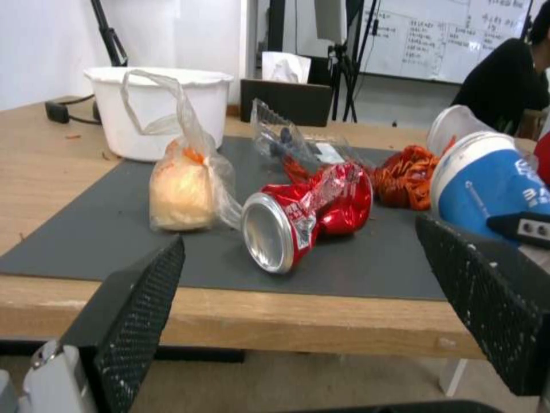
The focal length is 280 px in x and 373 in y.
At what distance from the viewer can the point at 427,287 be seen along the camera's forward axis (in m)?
0.24

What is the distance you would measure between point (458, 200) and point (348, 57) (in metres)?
1.88

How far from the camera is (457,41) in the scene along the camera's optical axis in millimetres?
2357

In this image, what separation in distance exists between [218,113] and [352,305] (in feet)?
1.04

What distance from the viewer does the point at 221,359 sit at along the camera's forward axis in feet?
3.83

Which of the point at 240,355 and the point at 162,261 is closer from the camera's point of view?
the point at 162,261

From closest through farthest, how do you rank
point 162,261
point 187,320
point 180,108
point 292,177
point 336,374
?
point 162,261 < point 187,320 < point 180,108 < point 292,177 < point 336,374

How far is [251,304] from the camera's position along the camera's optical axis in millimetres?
216

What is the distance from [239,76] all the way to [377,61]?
6.752 feet

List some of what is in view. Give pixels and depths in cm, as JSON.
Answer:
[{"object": "can", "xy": [307, 215], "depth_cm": 22.9}]

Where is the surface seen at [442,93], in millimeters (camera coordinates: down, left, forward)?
(-860, -1633, 2694)

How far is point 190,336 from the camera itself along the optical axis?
0.21 metres

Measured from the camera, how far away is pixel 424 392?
1131 mm

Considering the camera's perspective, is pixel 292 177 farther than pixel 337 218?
Yes

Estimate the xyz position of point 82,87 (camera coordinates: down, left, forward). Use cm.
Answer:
(-25.2, 52.6, 74.8)

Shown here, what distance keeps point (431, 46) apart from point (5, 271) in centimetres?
287.4

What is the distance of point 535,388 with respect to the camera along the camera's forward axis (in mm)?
70

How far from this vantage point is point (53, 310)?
198mm
